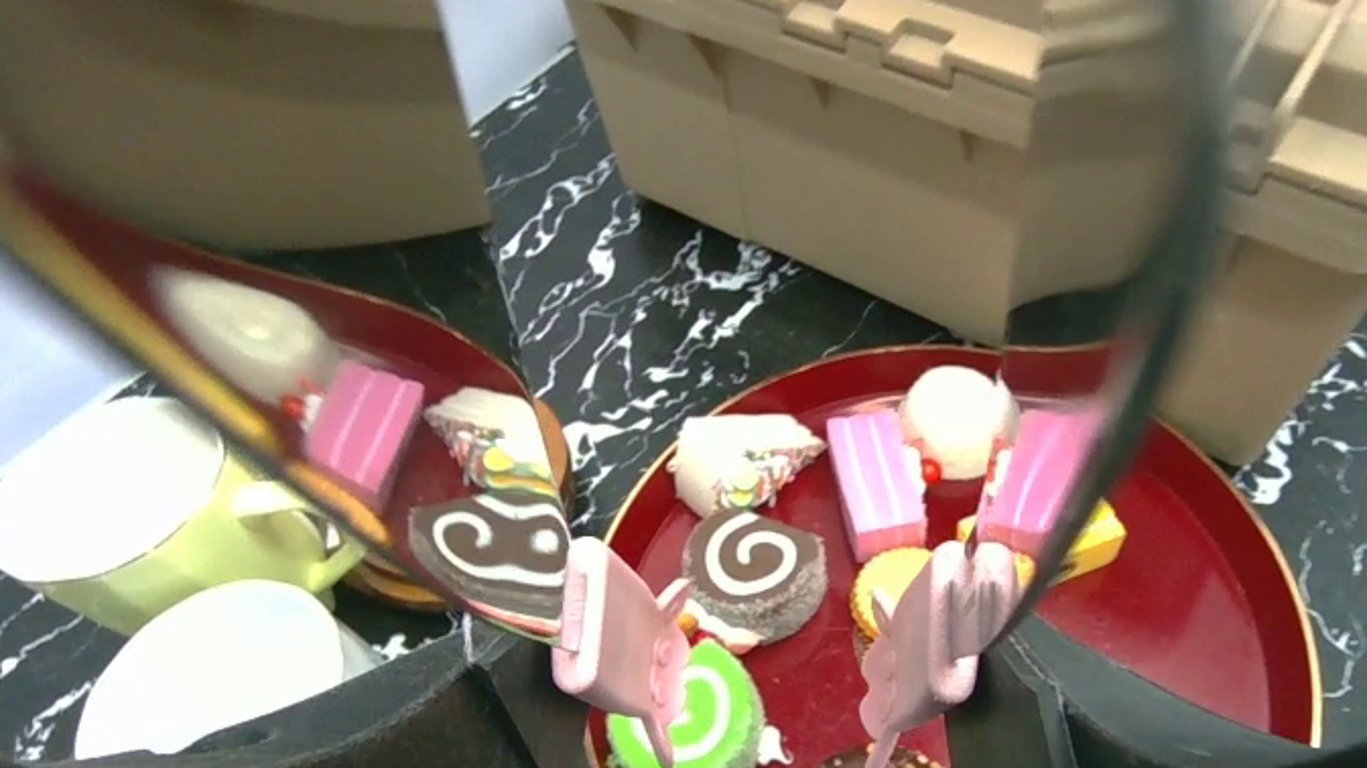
| true distance the pink cake slice at <876, 462> to the pale yellow mug at <135, 517> | 29.0 cm |
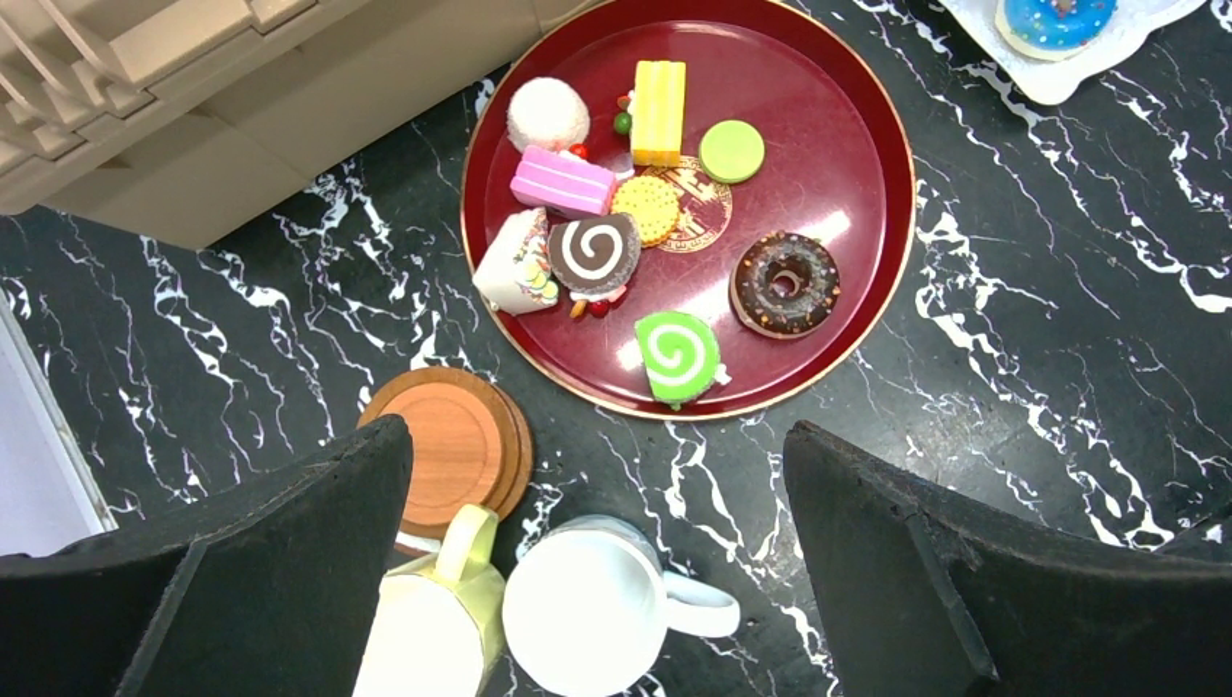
| true distance the chocolate donut at <789, 260> to the pale yellow mug at <433, 649> | 30.3 cm |
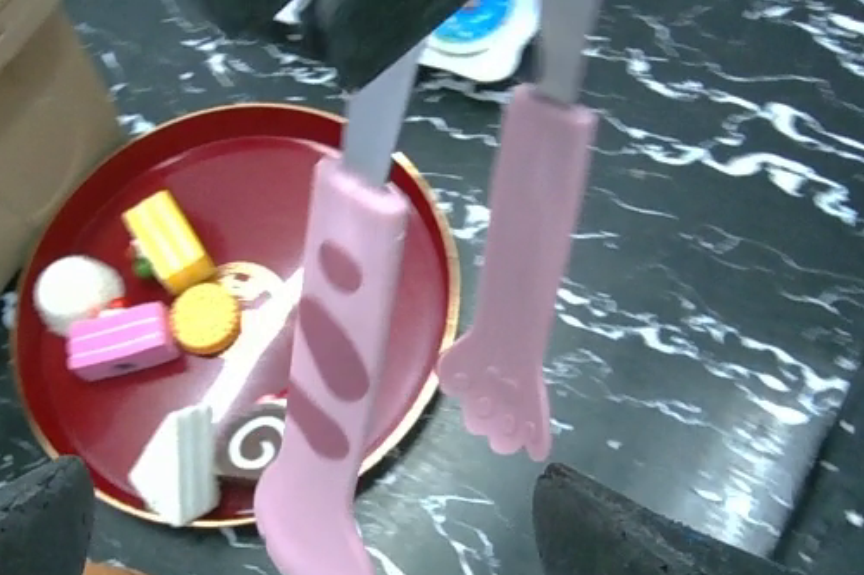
| true distance the pink cake slice at <118, 344> to the brown swirl roll at <251, 439> | 11.5 cm |
